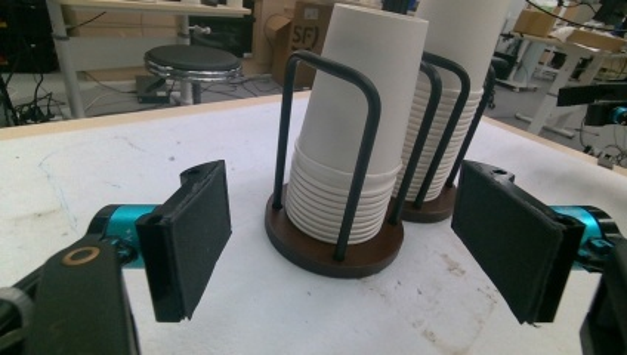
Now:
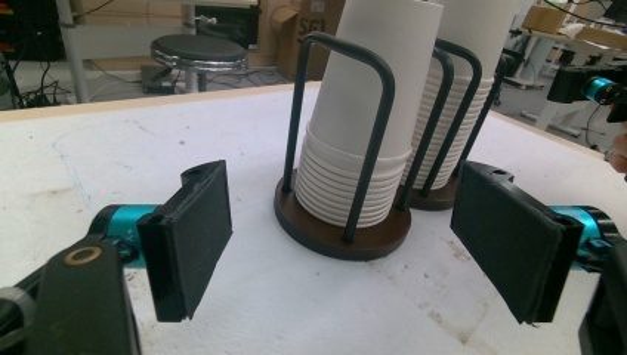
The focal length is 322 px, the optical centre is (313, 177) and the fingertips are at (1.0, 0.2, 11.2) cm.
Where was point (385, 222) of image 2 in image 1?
[376, 238]
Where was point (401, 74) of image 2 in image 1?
[387, 90]
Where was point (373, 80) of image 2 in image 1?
[359, 98]
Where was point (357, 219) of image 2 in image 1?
[348, 235]
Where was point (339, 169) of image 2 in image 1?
[328, 186]
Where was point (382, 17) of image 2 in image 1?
[367, 35]
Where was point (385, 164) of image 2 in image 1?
[374, 181]
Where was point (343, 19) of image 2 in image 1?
[328, 38]
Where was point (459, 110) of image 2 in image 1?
[448, 122]
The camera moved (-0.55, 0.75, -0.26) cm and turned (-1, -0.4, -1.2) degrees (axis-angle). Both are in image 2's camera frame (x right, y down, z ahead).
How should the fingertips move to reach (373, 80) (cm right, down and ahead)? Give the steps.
In image 1: (359, 98)
Lens distortion: small
Without the rotation = (359, 98) rotated by (1, 0.4, 1.2) degrees = (363, 93)
Disparity in y = 93 − 80 = 13 px
Pixels from centre = 93 − 177 = -84 px
Depth = (focal length × move down − pixels from centre × move ahead) ÷ disparity = (322 × 0.75 − (-84) × (-0.26)) ÷ 13 = (241.5 − 21.84) ÷ 13 = 219.66 ÷ 13 = 16.9 cm
Right of the camera = (x − centre x) × depth ÷ focal length = (373 − 313) × 16.9 ÷ 322 = 3.1 cm
Down from the camera = (y − centre y) × depth ÷ focal length = (80 − 177) × 16.9 ÷ 322 = -5.1 cm
From the fingertips = (right, down, depth) − fingertips = (3.1, -5.1, 16.9) − (1.0, 0.2, 11.2) = (2.1, -5.3, 5.7) cm
Between the fingers? no
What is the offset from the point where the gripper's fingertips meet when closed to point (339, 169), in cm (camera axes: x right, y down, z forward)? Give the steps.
In image 1: (328, 186)
Lens distortion: small
Without the rotation = (328, 186) rotated by (1, 0.4, 1.2) degrees = (330, 181)
Disparity in y = 181 − 169 = 12 px
Pixels from centre = 181 − 177 = 4 px
Depth = (focal length × move down − pixels from centre × move ahead) ÷ disparity = (322 × 0.75 − 4 × (-0.26)) ÷ 12 = (241.5 − (-1.04)) ÷ 12 = 242.54 ÷ 12 = 20.2 cm
Right of the camera = (x − centre x) × depth ÷ focal length = (339 − 313) × 20.2 ÷ 322 = 1.6 cm
Down from the camera = (y − centre y) × depth ÷ focal length = (169 − 177) × 20.2 ÷ 322 = -0.5 cm
From the fingertips = (right, down, depth) − fingertips = (1.6, -0.5, 20.2) − (1.0, 0.2, 11.2) = (0.6, -0.7, 9.0) cm
Between the fingers? no
